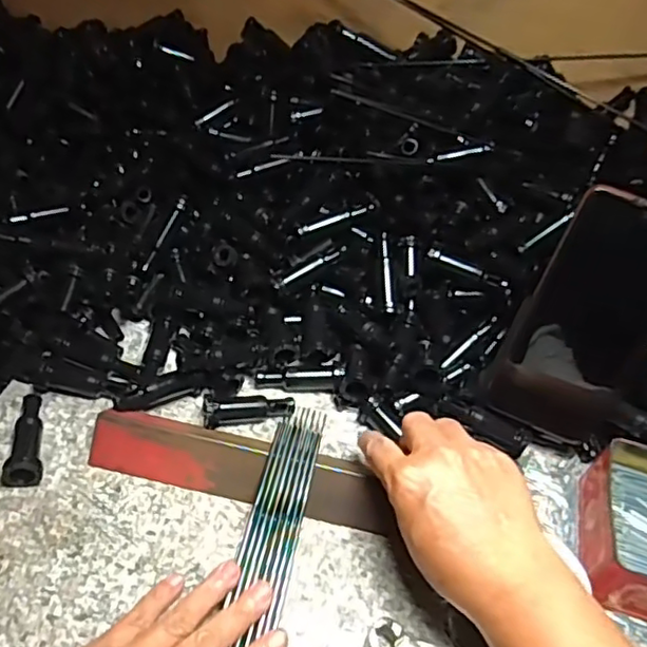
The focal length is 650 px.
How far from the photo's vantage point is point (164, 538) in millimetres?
404

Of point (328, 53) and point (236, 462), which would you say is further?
point (328, 53)

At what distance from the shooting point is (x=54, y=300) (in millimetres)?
484

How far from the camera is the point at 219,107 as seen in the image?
0.634 meters

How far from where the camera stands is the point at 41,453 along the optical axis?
0.429 metres

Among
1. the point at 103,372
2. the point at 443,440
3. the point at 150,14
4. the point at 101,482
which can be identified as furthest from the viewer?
the point at 150,14

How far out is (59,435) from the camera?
445mm

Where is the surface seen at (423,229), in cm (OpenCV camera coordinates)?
(8.1, -7.6, 54.3)

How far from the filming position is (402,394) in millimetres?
487

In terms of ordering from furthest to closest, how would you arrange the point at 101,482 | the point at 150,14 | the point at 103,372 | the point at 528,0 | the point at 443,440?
the point at 150,14 → the point at 528,0 → the point at 103,372 → the point at 101,482 → the point at 443,440

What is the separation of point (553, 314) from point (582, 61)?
29.5 cm

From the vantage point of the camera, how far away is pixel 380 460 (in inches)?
15.24

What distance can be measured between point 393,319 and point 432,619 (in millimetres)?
217

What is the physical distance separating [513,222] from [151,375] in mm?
309

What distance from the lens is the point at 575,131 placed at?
1.859 feet

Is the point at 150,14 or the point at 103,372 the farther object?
the point at 150,14

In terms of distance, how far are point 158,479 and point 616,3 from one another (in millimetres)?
549

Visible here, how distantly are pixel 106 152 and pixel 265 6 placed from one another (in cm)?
21.4

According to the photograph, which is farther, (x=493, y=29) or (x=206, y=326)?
(x=493, y=29)

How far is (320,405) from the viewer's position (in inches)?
19.68

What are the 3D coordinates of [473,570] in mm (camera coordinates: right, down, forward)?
(75, 125, 332)

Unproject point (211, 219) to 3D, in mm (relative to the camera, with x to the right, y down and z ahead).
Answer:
(-96, -89, 557)

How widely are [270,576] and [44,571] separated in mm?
136
